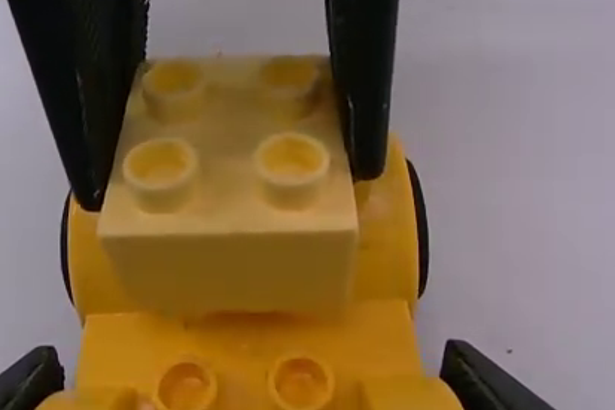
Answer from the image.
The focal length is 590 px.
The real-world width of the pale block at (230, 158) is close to three centimetres.
